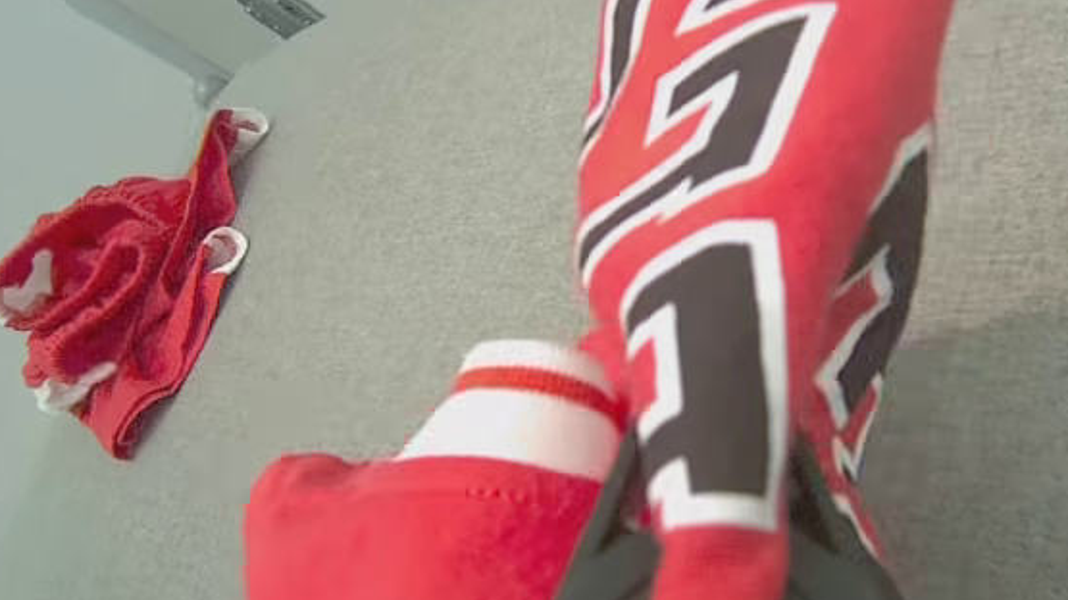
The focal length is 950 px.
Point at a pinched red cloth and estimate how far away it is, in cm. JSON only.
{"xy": [112, 274], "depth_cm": 47.6}
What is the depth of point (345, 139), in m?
0.450
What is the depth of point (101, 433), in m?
0.466
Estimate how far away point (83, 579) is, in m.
0.466
